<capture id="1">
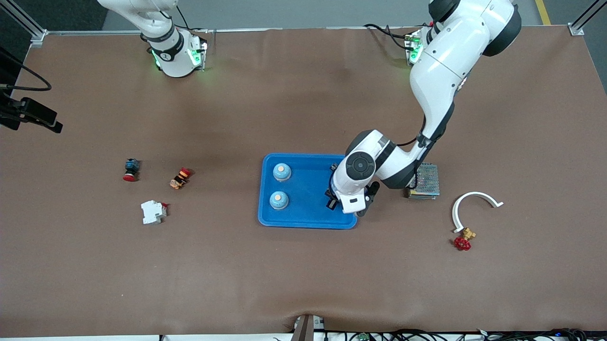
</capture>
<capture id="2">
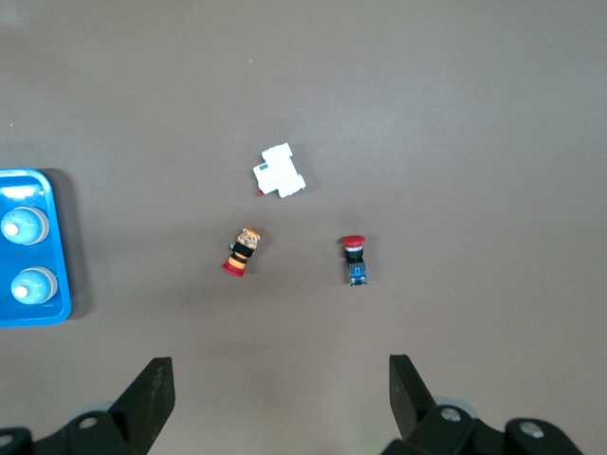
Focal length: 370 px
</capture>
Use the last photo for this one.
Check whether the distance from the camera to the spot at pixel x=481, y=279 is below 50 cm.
no

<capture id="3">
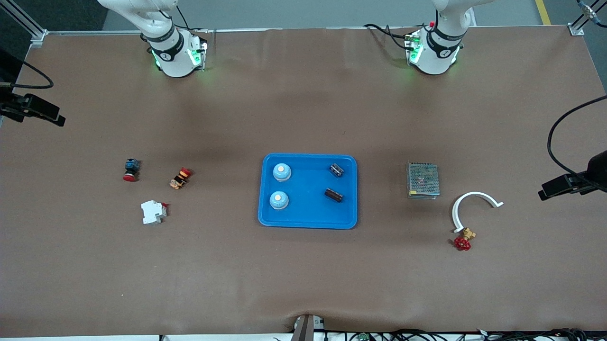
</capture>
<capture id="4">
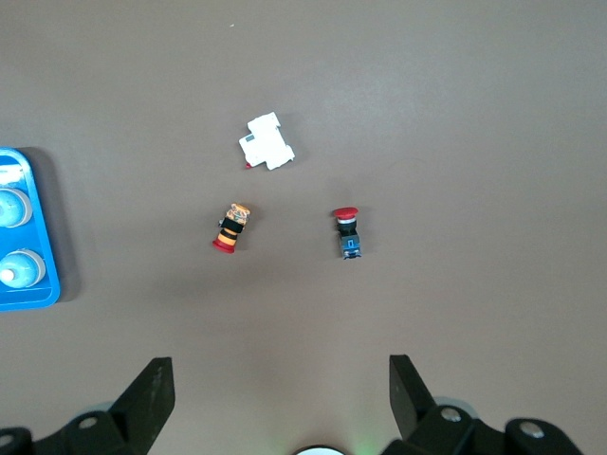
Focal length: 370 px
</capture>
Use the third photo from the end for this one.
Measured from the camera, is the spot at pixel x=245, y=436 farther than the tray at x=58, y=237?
yes

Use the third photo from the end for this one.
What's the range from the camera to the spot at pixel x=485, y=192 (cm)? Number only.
61.2

